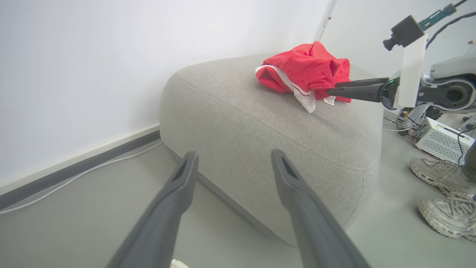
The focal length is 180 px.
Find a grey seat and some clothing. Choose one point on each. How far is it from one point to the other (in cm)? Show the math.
Grey seat: at (253, 119), depth ≈ 36.6 cm
Clothing: at (305, 69), depth ≈ 35.8 cm
Gap in the image plane ≈ 14.2 cm
Depth gap = 36.6 - 35.8 = 0.8 cm
Straight-line distance = sqrt(gap in the image plane^2 + depth gap^2) = sqrt(14.2^2 + 0.8^2) = 14.2 cm
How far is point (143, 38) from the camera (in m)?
0.483
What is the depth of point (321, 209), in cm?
6.6
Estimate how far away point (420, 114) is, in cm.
116.0
